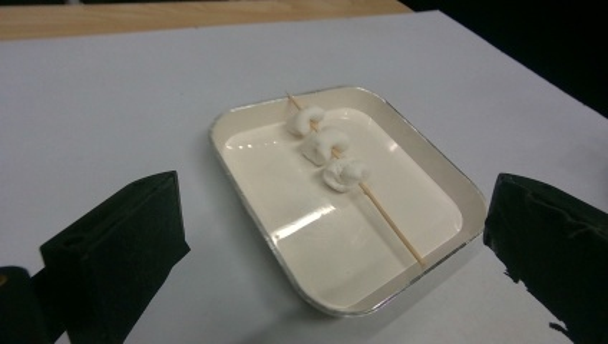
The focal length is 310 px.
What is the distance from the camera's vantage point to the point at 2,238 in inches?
5.73

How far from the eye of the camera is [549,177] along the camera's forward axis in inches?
10.93

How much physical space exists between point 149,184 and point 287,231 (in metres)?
0.11

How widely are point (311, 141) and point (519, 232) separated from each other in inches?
6.39

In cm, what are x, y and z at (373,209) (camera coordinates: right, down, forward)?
(4.6, 2.5, 20.5)

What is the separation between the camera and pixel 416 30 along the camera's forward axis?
1.411 ft

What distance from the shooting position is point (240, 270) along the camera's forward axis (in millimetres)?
161

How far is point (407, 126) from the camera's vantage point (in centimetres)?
24.6

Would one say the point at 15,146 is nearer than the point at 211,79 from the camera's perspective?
Yes

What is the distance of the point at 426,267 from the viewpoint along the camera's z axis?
172mm

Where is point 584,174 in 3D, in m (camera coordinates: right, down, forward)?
(0.266, 0.002, 0.293)

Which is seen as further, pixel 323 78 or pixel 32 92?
pixel 323 78

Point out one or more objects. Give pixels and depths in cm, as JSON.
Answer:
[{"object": "cream rectangular tray", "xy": [251, 178], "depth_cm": 19.9}]

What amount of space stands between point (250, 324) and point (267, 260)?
0.110 feet

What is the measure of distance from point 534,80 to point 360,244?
1.277ft

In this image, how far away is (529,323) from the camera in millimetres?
179

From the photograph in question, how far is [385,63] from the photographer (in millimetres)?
345

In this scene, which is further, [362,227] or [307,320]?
[362,227]
